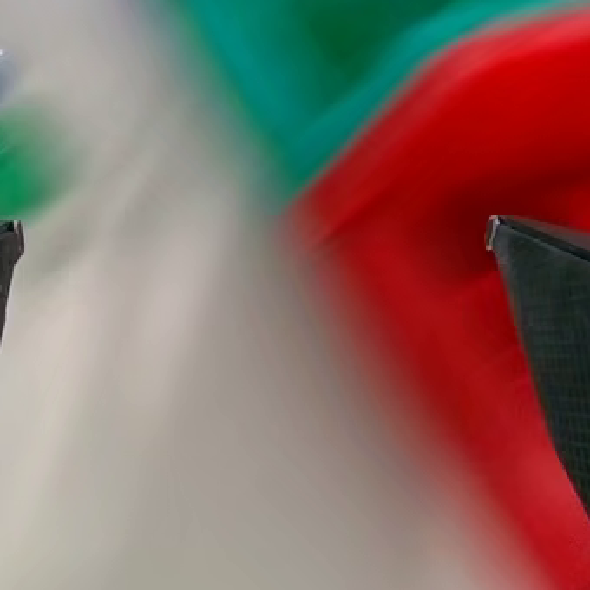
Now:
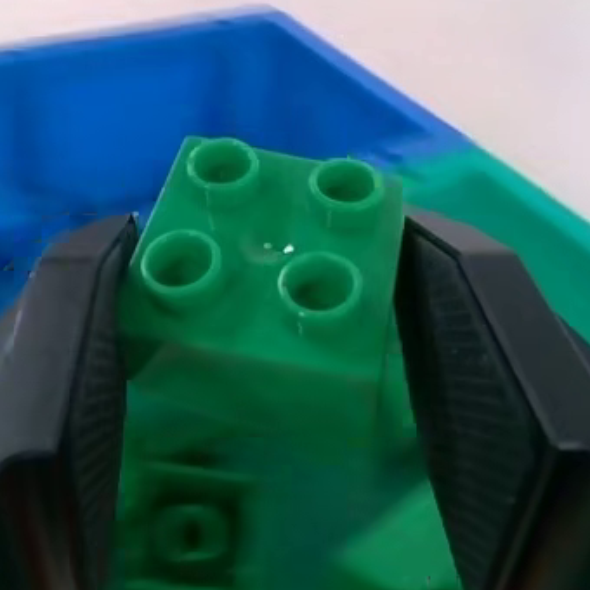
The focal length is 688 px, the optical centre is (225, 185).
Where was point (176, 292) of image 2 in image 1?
moved
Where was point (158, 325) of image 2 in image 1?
moved
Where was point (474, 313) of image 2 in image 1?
on the gripper
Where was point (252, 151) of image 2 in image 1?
moved
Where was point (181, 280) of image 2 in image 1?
moved
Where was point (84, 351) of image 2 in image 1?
on the gripper
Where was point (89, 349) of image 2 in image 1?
on the gripper
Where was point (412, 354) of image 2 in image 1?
on the gripper
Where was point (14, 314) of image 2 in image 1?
on the gripper
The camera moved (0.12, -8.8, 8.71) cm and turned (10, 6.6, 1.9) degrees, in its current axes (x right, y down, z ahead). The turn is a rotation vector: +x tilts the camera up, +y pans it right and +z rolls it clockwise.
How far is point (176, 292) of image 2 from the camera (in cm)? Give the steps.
Match in image 1: it moved, so can't triangulate
Depth by eye ≈ 7.7 cm
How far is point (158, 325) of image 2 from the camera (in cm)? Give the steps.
Match in image 1: it moved, so can't triangulate
Depth by eye ≈ 7.8 cm
